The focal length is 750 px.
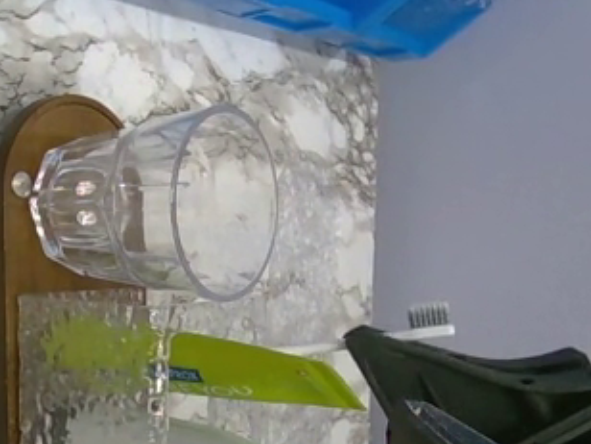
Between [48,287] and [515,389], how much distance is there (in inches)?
8.74

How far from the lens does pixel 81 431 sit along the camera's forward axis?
0.309 meters

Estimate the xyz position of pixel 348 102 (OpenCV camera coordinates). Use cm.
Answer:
(4.6, -10.6, 71.3)

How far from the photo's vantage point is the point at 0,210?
0.328 metres

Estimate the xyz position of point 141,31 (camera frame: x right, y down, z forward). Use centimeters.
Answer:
(-9.2, -11.1, 45.4)

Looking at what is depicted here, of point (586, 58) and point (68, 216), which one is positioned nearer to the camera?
point (68, 216)

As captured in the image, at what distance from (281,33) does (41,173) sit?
30.4cm

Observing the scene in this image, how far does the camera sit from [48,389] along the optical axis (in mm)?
320

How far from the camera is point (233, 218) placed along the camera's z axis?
1.205 feet

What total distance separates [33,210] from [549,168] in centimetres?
54.0

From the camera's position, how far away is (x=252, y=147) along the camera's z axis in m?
0.351

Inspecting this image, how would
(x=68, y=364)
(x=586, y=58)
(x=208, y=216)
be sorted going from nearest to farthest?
(x=68, y=364) → (x=208, y=216) → (x=586, y=58)

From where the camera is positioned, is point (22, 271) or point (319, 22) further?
point (319, 22)

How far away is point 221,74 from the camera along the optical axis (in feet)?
1.735

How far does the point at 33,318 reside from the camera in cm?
32.5

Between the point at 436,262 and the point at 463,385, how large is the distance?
445 millimetres

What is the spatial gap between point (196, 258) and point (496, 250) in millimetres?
470

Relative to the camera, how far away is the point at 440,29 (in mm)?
699

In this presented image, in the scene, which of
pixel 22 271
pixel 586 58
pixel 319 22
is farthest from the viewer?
pixel 586 58

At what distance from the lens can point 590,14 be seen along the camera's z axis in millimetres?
732

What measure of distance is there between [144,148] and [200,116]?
0.026 metres

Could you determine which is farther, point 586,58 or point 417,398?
point 586,58

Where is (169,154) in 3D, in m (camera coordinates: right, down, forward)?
(-0.049, -0.026, 0.297)
